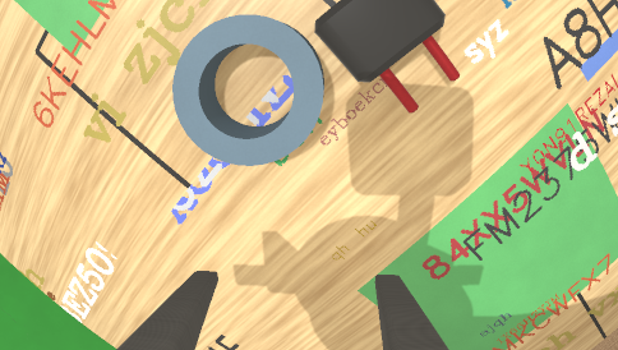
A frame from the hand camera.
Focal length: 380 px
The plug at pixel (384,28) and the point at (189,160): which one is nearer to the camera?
the plug at pixel (384,28)
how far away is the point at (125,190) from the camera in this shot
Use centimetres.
15.7 centimetres
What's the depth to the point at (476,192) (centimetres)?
14.9 centimetres
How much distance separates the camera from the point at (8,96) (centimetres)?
14.2 centimetres
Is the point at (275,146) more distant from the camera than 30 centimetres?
no
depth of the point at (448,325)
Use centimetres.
17.5 centimetres
